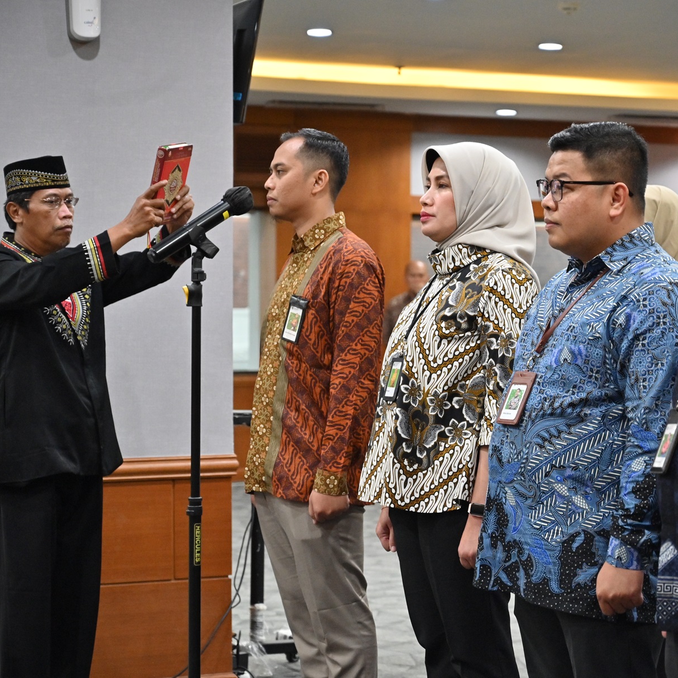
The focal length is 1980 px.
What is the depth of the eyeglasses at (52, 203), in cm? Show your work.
Edge pixels: (17, 202), (78, 201)
True span ≈ 15.8 cm
Apparent span = √((78 − 17)² + (202 − 201)²) = 61 px
Distance from the camera = focal length × true span / apparent span = 1980 × 15.8 / 61 = 512.9 cm
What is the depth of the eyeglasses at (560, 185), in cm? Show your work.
Edge pixels: (535, 181), (615, 183)
True span ≈ 14.8 cm
Apparent span = √((615 − 535)² + (183 − 181)²) = 80 px
Distance from the camera = focal length × true span / apparent span = 1980 × 14.8 / 80 = 366.3 cm
